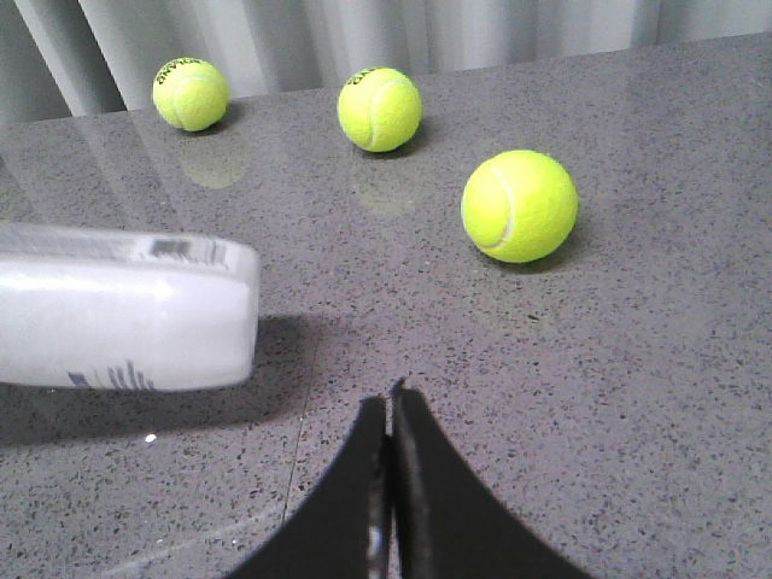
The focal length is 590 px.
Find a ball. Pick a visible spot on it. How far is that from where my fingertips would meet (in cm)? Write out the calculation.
Where the fingertips would meet: at (397, 438), depth ≈ 11.7 cm
Ball: at (521, 199), depth ≈ 33.0 cm
Forward = object depth - fingertip depth = 33.0 - 11.7 = 21.3 cm
Right of the fingertips ≈ 7.4 cm
Down from the fingertips ≈ -7.4 cm
Straight-line distance = √(forward² + right² + down²) = √(21.3² + 7.4² + (-7.4)²) = 23.7 cm
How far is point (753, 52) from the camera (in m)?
0.541
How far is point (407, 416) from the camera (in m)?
0.101
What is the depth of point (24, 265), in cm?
25.0
